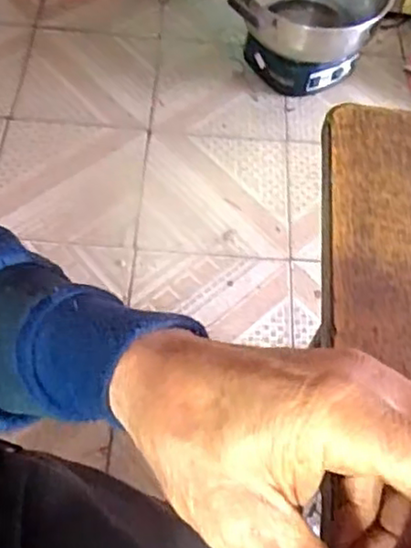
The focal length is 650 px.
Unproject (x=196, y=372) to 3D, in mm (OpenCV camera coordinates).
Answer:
(-3, 36, 242)

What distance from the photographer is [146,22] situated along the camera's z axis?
1594mm

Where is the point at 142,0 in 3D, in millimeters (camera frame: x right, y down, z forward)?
(-163, -703, 1621)

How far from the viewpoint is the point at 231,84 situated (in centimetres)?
151.6

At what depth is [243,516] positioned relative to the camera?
0.726 feet

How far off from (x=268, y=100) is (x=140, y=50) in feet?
1.172

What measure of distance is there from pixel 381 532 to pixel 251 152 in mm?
1201

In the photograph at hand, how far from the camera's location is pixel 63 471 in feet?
1.815

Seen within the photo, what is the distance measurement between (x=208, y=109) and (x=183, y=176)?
0.714ft

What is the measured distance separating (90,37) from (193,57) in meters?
0.259

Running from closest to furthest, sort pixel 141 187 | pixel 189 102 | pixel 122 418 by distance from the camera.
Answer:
pixel 122 418
pixel 141 187
pixel 189 102

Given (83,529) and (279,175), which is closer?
(83,529)

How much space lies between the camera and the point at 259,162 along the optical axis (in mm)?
1381

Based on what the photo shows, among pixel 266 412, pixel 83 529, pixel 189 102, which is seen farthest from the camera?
pixel 189 102

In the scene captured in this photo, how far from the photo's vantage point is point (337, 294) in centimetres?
31.2

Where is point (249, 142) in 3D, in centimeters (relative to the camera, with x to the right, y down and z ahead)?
(9.7, -29.1, 140.8)

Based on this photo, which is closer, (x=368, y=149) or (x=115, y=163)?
(x=368, y=149)

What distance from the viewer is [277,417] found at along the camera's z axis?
21.7 centimetres

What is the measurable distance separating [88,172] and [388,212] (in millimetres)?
1067

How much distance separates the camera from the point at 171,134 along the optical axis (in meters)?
1.406

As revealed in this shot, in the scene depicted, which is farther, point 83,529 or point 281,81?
point 281,81

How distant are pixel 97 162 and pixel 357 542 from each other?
117.2 centimetres

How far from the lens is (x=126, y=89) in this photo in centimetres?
146.2
